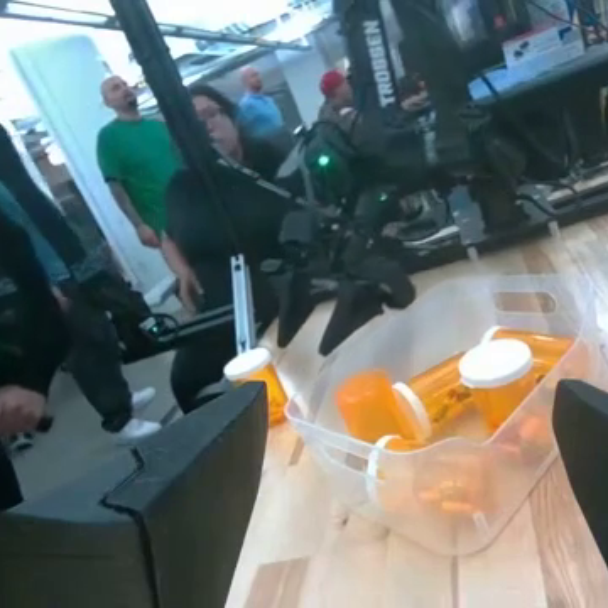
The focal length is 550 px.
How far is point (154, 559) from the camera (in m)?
0.062
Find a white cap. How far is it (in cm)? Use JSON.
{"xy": [250, 362], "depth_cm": 50.7}
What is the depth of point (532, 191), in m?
0.744
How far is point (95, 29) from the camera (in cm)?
372.3
